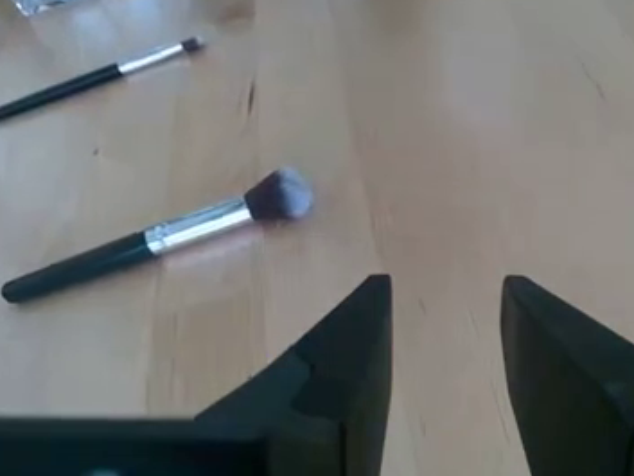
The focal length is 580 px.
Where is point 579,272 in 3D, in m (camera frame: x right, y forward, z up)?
(0.094, 0.198, -0.012)

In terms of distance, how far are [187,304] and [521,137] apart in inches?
6.21

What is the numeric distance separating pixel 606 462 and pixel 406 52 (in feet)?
0.892

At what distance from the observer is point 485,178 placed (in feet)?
0.774

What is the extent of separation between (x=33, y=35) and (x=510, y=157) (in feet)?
1.217

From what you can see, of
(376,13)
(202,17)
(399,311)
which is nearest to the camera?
(399,311)

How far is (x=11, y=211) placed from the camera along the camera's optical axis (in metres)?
0.319

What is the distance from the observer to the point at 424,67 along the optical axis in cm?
29.2

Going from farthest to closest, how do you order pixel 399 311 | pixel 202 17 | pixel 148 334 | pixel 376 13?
pixel 202 17 > pixel 376 13 > pixel 148 334 > pixel 399 311

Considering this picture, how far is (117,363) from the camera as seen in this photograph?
0.236 metres

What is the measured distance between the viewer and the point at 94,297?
263 millimetres

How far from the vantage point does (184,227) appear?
0.852 ft

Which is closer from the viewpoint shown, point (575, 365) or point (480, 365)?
point (575, 365)

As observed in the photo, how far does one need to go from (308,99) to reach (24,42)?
254mm

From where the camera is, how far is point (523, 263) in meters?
0.207

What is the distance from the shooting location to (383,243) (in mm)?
233

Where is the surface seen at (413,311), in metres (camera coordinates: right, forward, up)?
(0.036, 0.209, -0.027)

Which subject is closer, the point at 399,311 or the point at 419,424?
the point at 419,424

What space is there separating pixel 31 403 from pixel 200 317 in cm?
6.9

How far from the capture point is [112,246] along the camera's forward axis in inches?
10.43

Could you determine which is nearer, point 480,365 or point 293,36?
point 480,365

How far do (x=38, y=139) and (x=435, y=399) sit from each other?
0.281 m

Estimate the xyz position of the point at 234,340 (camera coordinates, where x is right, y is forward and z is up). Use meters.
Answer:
(-0.030, 0.226, -0.038)
